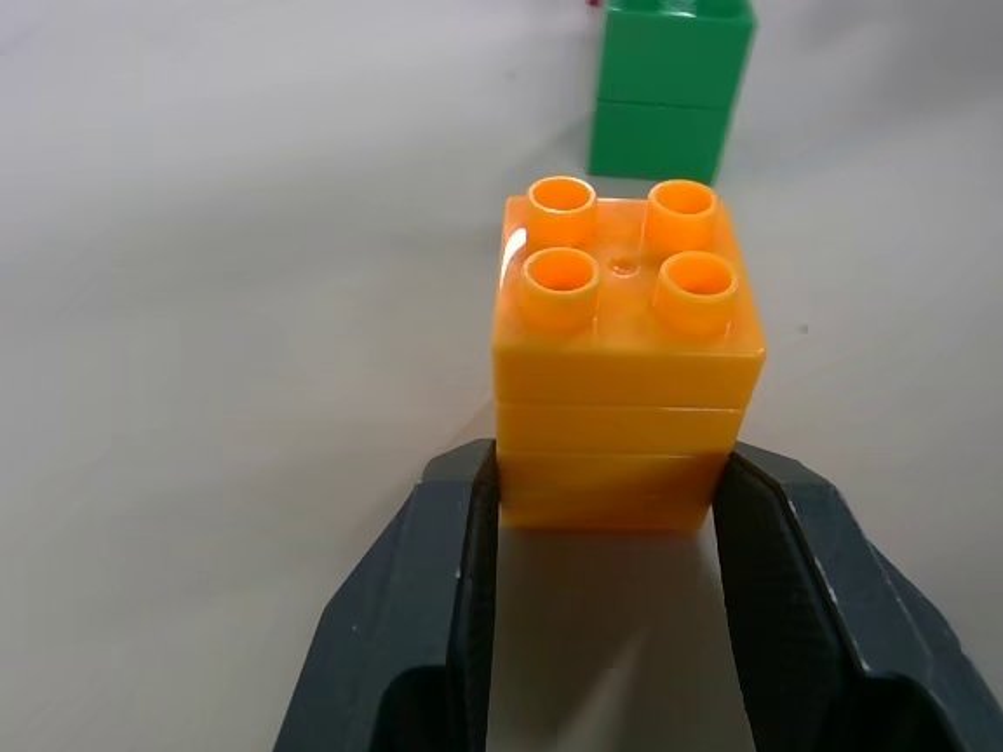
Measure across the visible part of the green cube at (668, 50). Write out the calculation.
Real span: about 3.1 cm
Endpoints: (604, 46), (746, 55)
Apparent span = sqrt((746 - 604)^2 + (55 - 46)^2) = 142 px
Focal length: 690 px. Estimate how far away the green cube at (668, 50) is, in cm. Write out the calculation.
Distance from the camera = focal length * real span / apparent span = 690 * 3.1 / 142 = 15.1 cm
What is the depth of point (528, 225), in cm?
9.5
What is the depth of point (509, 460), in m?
0.097
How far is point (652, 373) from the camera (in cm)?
8.4
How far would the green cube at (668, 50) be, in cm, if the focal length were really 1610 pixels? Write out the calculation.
Distance from the camera = focal length * real span / apparent span = 1610 * 3.1 / 142 = 35.1 cm
